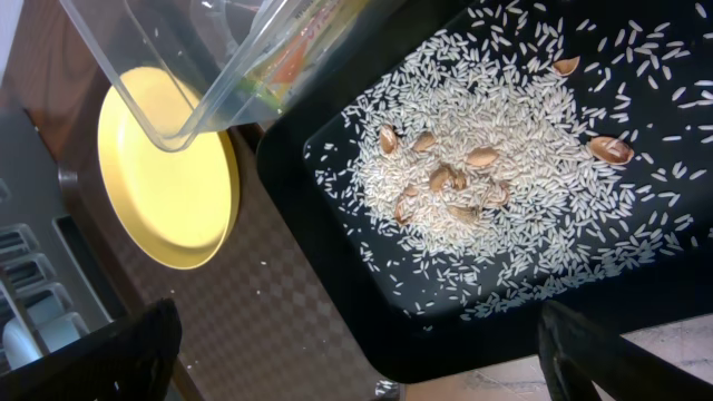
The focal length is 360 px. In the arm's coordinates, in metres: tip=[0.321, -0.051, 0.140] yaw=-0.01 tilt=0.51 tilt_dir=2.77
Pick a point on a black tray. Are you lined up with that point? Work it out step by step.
Black tray: at (660, 294)
Spot straight below the gripper: (464, 202)
Offset right in the image ≈ 0.098 m
Offset up in the image ≈ -0.031 m
Image right, in the arm's axes = (cos(yaw), sin(yaw)) = (cos(-0.01), sin(-0.01)) = (1.000, -0.010)
Image up, in the arm's axes = (-sin(yaw), cos(yaw)) = (0.010, 1.000)
Move = offset right × image right + offset up × image up = 0.098 × (1.000, -0.010) + (-0.031) × (0.010, 1.000) = (0.098, -0.032) m
New position = tip + move = (0.321, -0.051) + (0.098, -0.032) = (0.419, -0.083) m
Length of the move = √(0.098² + (-0.032)²) = 0.103 m
Lined up (within 0.02 m)? 0.103 ≥ 0.02, so no
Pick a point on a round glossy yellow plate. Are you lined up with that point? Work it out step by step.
Round glossy yellow plate: at (174, 189)
Spot straight below the gripper: (464, 202)
Offset right in the image ≈ -0.275 m
Offset up in the image ≈ -0.023 m, after correcting for the viewing angle (in raw pixels, the point is above the landing spot)
Image right, in the arm's axes = (cos(yaw), sin(yaw)) = (cos(-0.01), sin(-0.01)) = (1.000, -0.010)
Image up, in the arm's axes = (-sin(yaw), cos(yaw)) = (0.010, 1.000)
Move = offset right × image right + offset up × image up = -0.275 × (1.000, -0.010) + (-0.023) × (0.010, 1.000) = (-0.275, -0.020) m
New position = tip + move = (0.321, -0.051) + (-0.275, -0.020) = (0.046, -0.071) m
Length of the move = √((-0.275)² + (-0.020)²) = 0.276 m
Lined up (within 0.02 m)? 0.276 ≥ 0.02, so no
